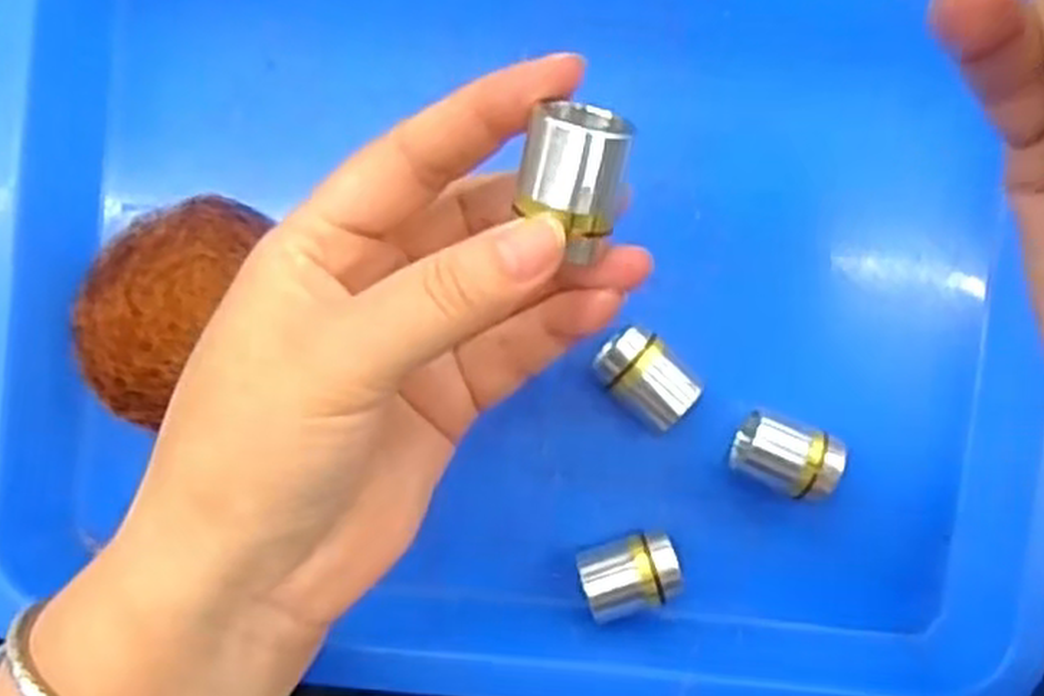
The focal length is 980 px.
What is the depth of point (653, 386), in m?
0.292
